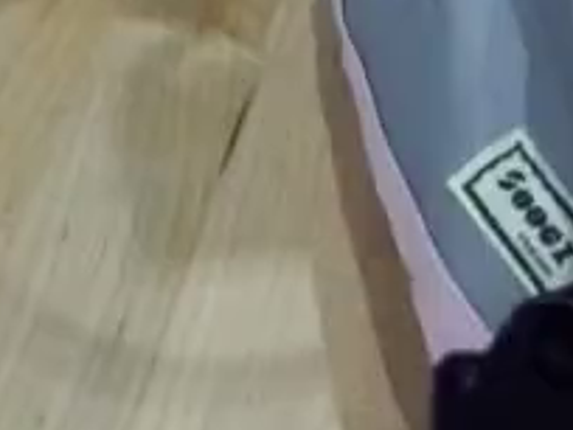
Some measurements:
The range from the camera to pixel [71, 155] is 30 cm.
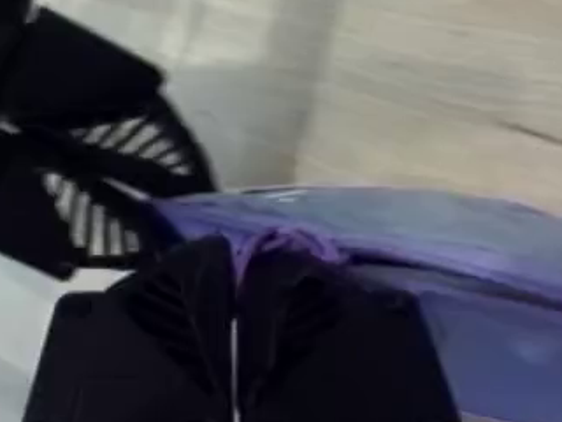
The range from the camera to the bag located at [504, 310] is 22 cm.
